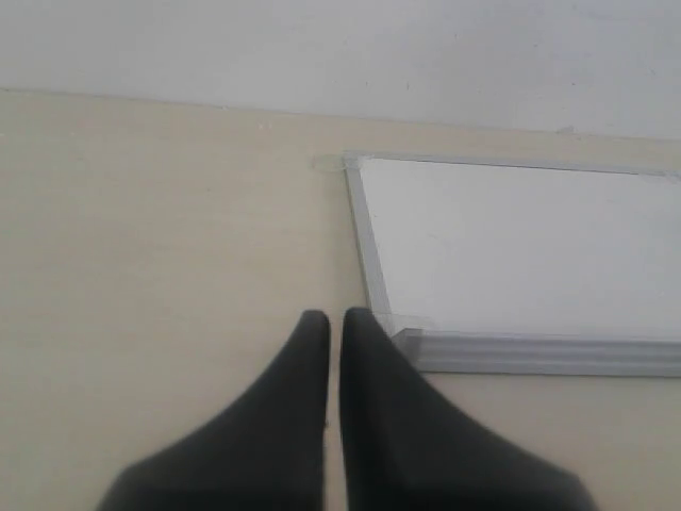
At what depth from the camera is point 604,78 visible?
0.66 m

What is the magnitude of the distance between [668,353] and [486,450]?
371mm

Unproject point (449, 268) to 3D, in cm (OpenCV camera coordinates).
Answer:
(9.2, 3.0, 43.3)

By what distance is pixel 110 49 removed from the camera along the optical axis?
1.989 ft

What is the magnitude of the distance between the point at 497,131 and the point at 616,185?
161 millimetres

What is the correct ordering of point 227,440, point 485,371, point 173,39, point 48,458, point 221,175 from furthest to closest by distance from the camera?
1. point 173,39
2. point 221,175
3. point 485,371
4. point 48,458
5. point 227,440

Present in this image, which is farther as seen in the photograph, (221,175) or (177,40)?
(177,40)

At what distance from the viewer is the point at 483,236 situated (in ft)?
1.56

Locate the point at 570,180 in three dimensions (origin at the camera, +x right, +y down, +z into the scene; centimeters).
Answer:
(25.9, -5.7, 58.8)

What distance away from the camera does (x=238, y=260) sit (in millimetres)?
413

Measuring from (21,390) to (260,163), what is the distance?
12.23 inches

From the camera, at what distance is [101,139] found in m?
0.55

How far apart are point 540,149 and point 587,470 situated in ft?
1.43

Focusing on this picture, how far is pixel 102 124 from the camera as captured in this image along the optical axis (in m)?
0.58

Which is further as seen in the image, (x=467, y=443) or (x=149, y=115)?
(x=149, y=115)

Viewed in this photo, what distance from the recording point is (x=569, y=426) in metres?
0.32

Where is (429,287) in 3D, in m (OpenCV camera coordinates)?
(0.071, 0.044, 0.410)

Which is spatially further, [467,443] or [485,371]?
[485,371]

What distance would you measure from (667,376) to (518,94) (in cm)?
40.8

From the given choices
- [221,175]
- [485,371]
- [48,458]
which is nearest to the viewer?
[48,458]

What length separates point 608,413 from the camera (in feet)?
1.08

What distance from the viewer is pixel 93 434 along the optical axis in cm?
28.2

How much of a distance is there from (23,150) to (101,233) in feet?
0.56
